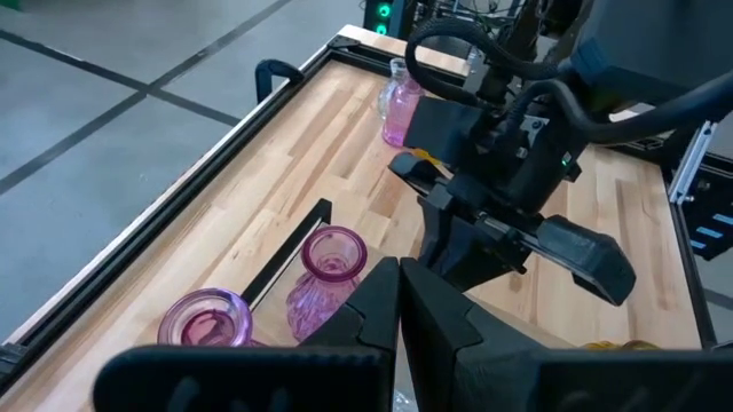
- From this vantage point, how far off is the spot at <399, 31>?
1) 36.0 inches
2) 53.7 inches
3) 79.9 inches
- 3) 79.9 inches
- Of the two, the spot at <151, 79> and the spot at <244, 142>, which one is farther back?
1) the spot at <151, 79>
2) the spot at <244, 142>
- 1) the spot at <151, 79>
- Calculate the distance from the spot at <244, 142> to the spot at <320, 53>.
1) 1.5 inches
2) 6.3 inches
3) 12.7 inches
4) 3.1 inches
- 3) 12.7 inches
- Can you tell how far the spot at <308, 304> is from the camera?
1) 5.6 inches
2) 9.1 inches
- 2) 9.1 inches
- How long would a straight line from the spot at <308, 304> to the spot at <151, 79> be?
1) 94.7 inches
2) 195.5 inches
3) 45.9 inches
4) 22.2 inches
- 1) 94.7 inches
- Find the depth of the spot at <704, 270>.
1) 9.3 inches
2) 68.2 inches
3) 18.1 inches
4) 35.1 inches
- 2) 68.2 inches
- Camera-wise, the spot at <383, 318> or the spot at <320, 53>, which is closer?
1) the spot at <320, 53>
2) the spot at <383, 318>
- 2) the spot at <383, 318>
